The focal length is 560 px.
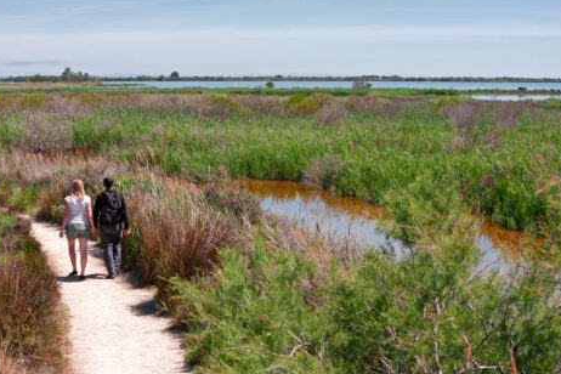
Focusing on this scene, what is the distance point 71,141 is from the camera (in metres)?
22.9

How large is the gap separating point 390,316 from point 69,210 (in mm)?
6108

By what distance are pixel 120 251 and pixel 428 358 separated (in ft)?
20.3

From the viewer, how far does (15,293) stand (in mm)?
5516

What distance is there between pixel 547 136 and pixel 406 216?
60.9 ft

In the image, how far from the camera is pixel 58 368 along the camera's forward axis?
17.0 ft

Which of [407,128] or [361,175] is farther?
[407,128]

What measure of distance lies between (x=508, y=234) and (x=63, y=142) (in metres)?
17.5

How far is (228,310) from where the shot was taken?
5.42m

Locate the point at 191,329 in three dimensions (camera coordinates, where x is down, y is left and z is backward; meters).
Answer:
(1.59, 0.99, -6.14)

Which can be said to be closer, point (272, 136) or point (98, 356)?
point (98, 356)

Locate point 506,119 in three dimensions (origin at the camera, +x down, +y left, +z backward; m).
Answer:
(-3.50, -11.73, -29.49)

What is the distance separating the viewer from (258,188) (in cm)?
1750

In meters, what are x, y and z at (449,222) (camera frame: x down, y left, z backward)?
(0.24, -1.11, -3.72)

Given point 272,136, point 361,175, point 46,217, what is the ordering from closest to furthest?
point 46,217
point 361,175
point 272,136

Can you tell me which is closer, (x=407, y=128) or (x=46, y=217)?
(x=46, y=217)

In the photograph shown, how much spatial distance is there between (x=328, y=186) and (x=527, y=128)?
11.6 m

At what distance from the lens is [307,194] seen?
1659 centimetres

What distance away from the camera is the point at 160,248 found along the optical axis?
7.83 meters

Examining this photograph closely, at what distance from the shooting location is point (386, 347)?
154 inches

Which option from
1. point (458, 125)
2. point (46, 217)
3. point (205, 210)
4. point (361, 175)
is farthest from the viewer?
point (458, 125)

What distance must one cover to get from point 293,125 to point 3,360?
21791 mm

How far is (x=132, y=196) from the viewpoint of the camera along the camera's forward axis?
406 inches
